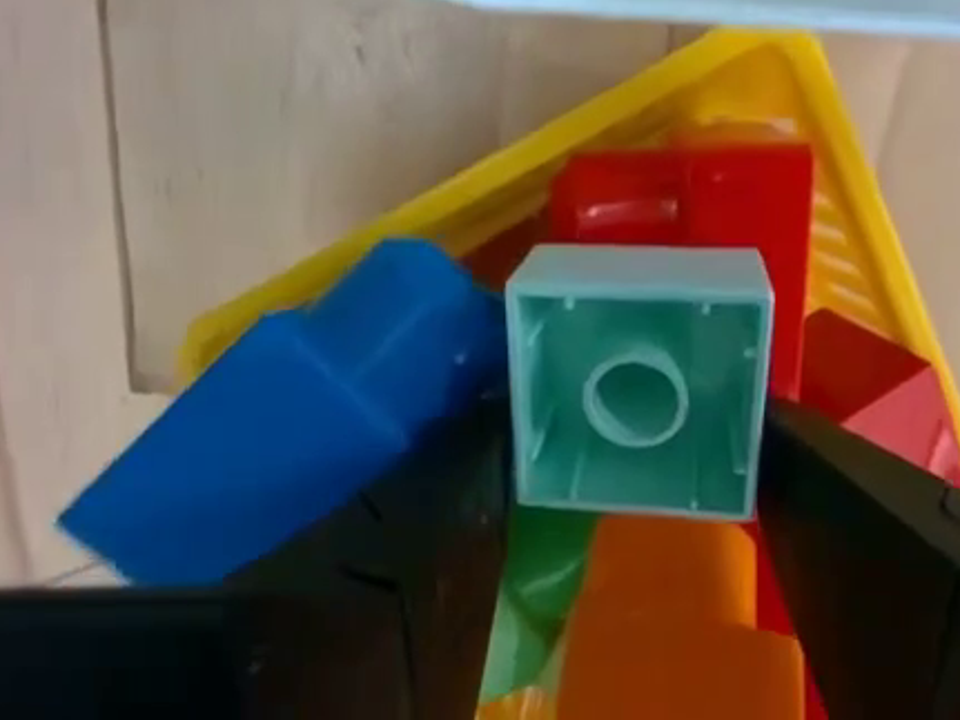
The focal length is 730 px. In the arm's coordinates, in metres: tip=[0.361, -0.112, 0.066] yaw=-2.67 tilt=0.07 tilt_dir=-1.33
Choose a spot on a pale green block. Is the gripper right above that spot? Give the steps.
Pale green block: at (640, 384)
Spot straight below the gripper: (644, 437)
Gap right in the image ≈ -0.003 m
Gap up in the image ≈ 0.015 m
Image right, in the arm's axes = (cos(yaw), sin(yaw)) = (cos(-2.67), sin(-2.67)) = (-0.891, -0.454)
Image up, in the arm's axes = (-sin(yaw), cos(yaw)) = (0.454, -0.891)
Move = gap right · image right + gap up · image up = -0.003 · (-0.891, -0.454) + 0.015 · (0.454, -0.891) = (0.009, -0.012) m
Goal = tip + move = (0.361, -0.112) + (0.009, -0.012) = (0.370, -0.124) m
Distance to move = √(0.009² + (-0.012)²) = 0.015 m
Lined up (within 0.02 m)? 0.015 < 0.02, so yes
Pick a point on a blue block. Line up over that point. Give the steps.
Blue block: at (279, 442)
Spot straight below the gripper: (644, 437)
Gap right in the image ≈ -0.047 m
Gap up in the image ≈ 0.009 m
Image right, in the arm's axes = (cos(yaw), sin(yaw)) = (cos(-2.67), sin(-2.67)) = (-0.891, -0.454)
Image up, in the arm's axes = (-sin(yaw), cos(yaw)) = (0.454, -0.891)
Move = gap right · image right + gap up · image up = -0.047 · (-0.891, -0.454) + 0.009 · (0.454, -0.891) = (0.046, 0.013) m
Goal = tip + move = (0.361, -0.112) + (0.046, 0.013) = (0.407, -0.099) m
Distance to move = √(0.046² + 0.013²) = 0.048 m
Already lined up (within 0.02 m)? 0.048 ≥ 0.02, so no
